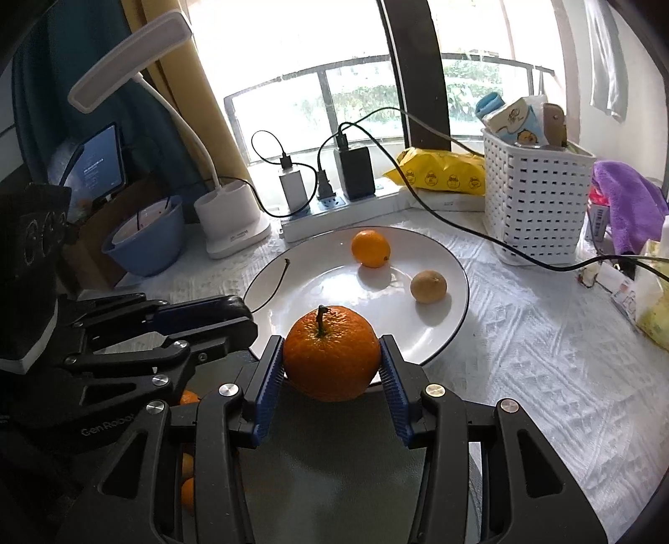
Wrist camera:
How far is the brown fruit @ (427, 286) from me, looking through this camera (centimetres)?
Maybe 18.1 centimetres.

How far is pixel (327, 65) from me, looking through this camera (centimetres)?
Maybe 117.2 centimetres.

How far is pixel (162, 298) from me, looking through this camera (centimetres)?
Maybe 28.9 centimetres.

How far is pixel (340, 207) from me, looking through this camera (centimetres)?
Maybe 31.6 centimetres.

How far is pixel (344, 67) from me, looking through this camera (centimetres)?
Maybe 117.4 centimetres.

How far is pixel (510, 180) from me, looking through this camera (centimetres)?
Maybe 16.2 centimetres.

